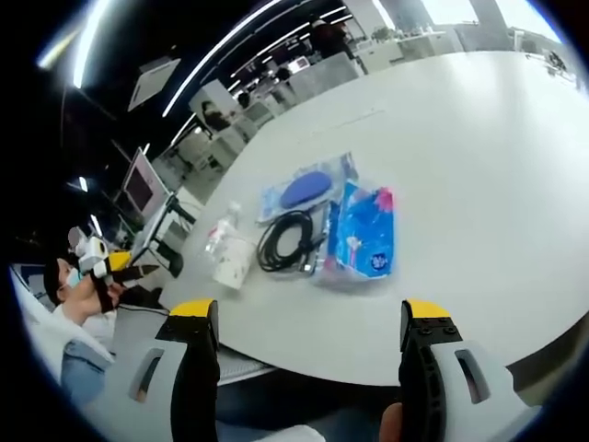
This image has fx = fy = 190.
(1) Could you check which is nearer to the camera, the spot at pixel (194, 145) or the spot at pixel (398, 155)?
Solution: The spot at pixel (398, 155).
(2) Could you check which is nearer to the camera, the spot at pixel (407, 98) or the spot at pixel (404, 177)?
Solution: The spot at pixel (404, 177).
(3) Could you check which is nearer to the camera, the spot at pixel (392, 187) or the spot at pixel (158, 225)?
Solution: The spot at pixel (392, 187).
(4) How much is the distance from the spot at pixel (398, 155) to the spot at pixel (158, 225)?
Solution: About 750 mm.
